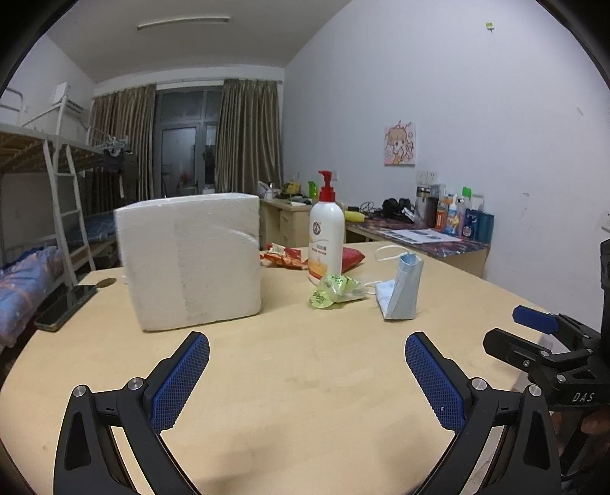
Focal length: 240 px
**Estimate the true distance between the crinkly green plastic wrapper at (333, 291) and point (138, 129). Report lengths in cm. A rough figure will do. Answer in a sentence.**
It's about 386 centimetres.

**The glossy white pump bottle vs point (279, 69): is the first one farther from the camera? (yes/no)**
No

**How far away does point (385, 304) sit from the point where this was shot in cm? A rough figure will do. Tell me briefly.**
32 centimetres from the camera.

